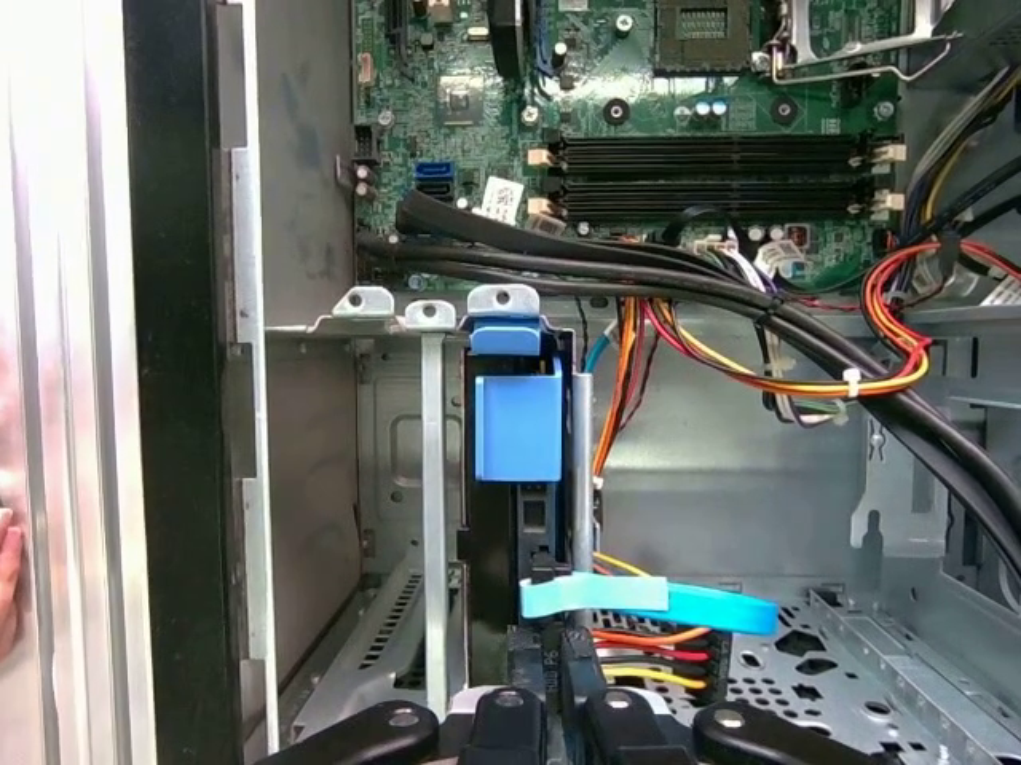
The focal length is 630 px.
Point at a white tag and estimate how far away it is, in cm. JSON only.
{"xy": [501, 200], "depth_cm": 21.6}
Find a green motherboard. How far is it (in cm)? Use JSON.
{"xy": [431, 91], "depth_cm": 28.5}
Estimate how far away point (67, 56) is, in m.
0.309
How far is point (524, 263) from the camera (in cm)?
22.0
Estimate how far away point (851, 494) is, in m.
0.308
